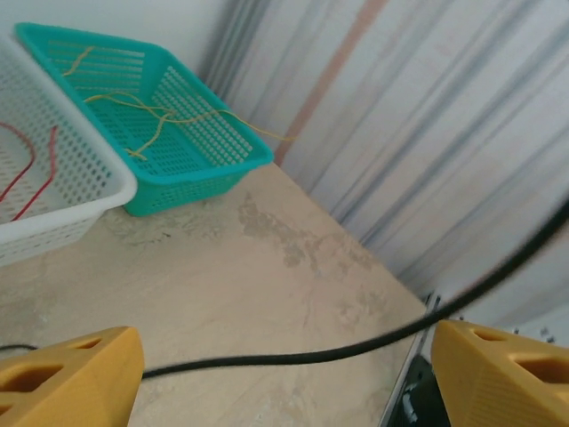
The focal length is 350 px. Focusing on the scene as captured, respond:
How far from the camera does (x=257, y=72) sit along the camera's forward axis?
0.840 m

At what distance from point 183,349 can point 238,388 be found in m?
0.075

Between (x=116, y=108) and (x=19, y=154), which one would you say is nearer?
(x=19, y=154)

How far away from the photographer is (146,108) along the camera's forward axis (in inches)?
26.54

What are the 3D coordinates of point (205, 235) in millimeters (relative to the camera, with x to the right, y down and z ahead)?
(-114, 36, 526)

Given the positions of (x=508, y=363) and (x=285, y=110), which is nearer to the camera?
(x=508, y=363)

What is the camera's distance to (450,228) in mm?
696

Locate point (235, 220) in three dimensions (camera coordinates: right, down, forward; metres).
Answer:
(-0.077, 0.015, 0.586)

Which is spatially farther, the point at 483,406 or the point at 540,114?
the point at 540,114

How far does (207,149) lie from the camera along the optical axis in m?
0.647

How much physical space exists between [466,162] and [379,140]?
17.2 centimetres

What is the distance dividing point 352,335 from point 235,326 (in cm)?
19.8

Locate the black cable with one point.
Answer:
(293, 356)

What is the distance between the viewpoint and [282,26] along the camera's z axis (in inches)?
30.50

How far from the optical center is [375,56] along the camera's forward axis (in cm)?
68.9

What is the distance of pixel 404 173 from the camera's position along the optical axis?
71.8 cm

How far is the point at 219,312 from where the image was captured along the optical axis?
1.451 ft

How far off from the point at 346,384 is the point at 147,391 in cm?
25.8
